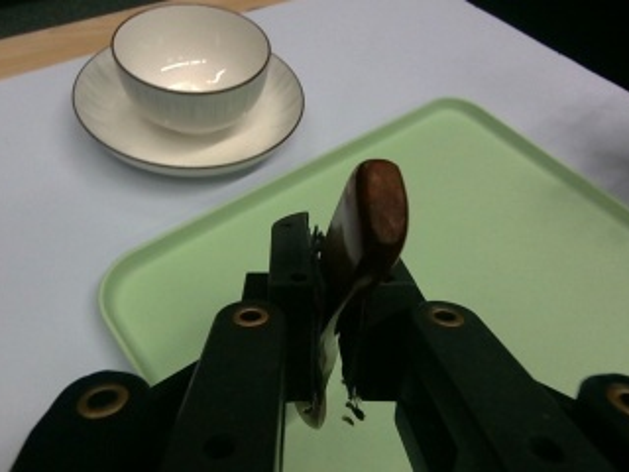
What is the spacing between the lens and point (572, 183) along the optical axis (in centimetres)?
39.1

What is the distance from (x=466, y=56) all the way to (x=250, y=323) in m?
0.524

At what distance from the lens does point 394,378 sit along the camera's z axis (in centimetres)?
8.5

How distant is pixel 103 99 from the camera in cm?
33.5

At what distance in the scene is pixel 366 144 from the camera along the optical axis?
0.371 metres

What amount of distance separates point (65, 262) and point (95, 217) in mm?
39

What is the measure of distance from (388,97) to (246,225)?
0.722ft

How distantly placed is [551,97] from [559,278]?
0.822 ft

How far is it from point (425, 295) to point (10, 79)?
390 millimetres

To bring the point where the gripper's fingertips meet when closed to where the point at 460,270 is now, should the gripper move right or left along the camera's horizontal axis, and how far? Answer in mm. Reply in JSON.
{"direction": "right", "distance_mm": 104}

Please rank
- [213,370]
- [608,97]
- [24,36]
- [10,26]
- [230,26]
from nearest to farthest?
[213,370] < [230,26] < [24,36] < [608,97] < [10,26]

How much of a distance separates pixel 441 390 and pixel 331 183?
0.937 ft

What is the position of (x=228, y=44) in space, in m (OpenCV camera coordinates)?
(-0.070, -0.157, 0.344)

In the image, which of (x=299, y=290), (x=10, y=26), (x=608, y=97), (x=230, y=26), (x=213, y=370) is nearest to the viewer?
(x=213, y=370)

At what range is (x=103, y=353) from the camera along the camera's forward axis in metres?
0.236

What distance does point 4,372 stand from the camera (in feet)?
0.721

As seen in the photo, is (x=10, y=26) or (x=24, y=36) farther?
(x=10, y=26)

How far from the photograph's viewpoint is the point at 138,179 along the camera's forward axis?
31.4cm

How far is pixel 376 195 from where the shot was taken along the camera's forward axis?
0.235 ft

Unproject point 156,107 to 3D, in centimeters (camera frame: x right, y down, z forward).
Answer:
(-10.9, -8.9, 28.7)

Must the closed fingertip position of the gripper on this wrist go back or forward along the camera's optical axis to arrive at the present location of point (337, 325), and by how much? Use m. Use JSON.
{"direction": "back", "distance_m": 0.027}

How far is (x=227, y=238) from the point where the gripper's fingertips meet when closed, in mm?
190

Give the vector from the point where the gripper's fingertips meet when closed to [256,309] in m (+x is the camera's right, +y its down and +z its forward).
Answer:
(-0.011, 0.005, -0.039)

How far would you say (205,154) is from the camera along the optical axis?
1.084 ft

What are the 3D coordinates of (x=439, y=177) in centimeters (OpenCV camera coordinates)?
(10.5, -4.9, 37.1)

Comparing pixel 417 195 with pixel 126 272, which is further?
pixel 417 195

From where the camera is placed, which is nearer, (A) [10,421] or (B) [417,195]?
(A) [10,421]
